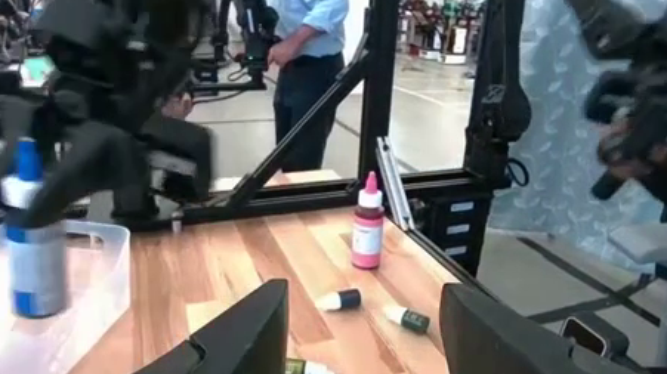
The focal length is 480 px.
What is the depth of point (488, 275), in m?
2.42
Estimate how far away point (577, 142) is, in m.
2.42
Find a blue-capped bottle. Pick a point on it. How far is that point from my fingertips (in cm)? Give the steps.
Where the fingertips would meet: pixel (374, 306), depth ≈ 11.0 cm
Blue-capped bottle: pixel (36, 243), depth ≈ 29.7 cm
Ahead = object depth - fingertip depth = 29.7 - 11.0 = 18.7 cm
Right of the fingertips ≈ -19.4 cm
Down from the fingertips ≈ -0.6 cm
Distance = √(ahead² + right² + down²) = √(18.7² + (-19.4)² + (-0.6)²) = 27.0 cm
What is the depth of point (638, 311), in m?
2.11
